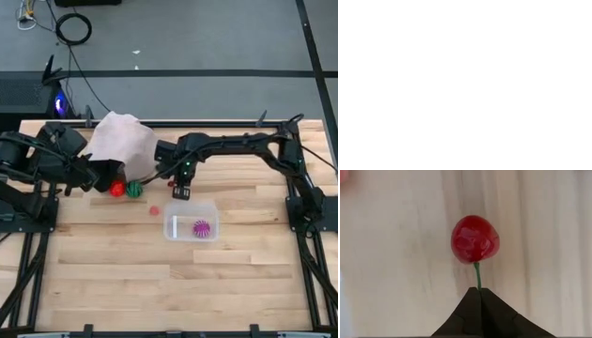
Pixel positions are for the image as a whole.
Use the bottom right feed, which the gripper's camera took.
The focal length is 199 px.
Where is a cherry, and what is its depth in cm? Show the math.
Location: (476, 240)
Edge pixels: (460, 261), (498, 233)
Size in pixels = √((498 − 460)² + (261 − 233)²) = 47 px
Physical size ≈ 2.9 cm
Distance from the camera = focal length × physical size ÷ size in pixels = 199 × 2.9 ÷ 47 = 12.3 cm
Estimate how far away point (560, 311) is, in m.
0.14
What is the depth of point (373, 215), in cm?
13.8
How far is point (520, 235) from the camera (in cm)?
13.3
